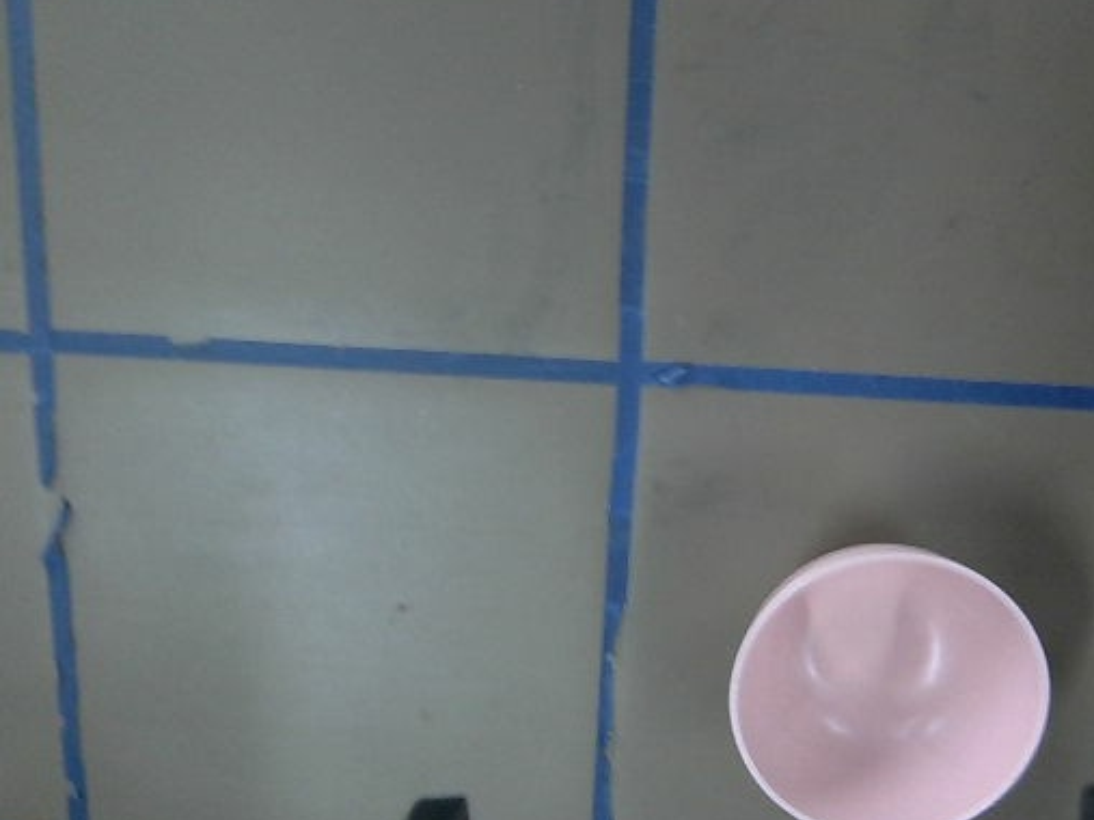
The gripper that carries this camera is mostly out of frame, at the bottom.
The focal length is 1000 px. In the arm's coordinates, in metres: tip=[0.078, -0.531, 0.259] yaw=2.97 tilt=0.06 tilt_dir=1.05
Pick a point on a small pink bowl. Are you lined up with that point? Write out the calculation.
Small pink bowl: pixel (890, 689)
Going straight down, the gripper lands at: (741, 494)
Gap right in the picture ≈ 0.063 m
Gap up in the picture ≈ -0.087 m
Picture right, in the arm's axes = (cos(yaw), sin(yaw)) = (cos(2.97), sin(2.97)) = (-0.985, 0.171)
Picture up, in the arm's axes = (-sin(yaw), cos(yaw)) = (-0.171, -0.985)
Move = gap right × picture right + gap up × picture up = 0.063 × (-0.985, 0.171) + (-0.087) × (-0.171, -0.985) = (-0.047, 0.096) m
Target = tip + move = (0.078, -0.531) + (-0.047, 0.096) = (0.031, -0.435) m
Length of the move = √((-0.047)² + 0.096²) = 0.107 m
Lined up (within 0.02 m)? 0.107 ≥ 0.02, so no
